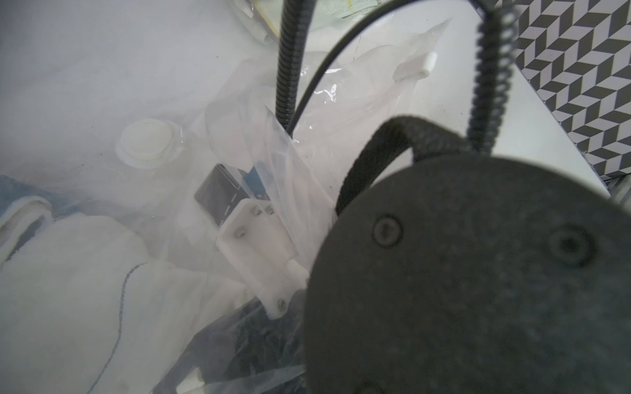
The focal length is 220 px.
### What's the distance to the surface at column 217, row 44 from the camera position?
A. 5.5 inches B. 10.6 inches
B

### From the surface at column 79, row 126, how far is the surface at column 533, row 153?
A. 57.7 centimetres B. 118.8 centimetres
A

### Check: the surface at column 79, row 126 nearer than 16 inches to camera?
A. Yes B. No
A

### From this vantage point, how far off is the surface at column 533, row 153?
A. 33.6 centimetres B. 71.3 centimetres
A

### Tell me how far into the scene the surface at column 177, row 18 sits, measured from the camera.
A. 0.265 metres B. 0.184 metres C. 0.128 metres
A

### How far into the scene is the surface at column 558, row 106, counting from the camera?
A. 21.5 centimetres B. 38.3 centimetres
B

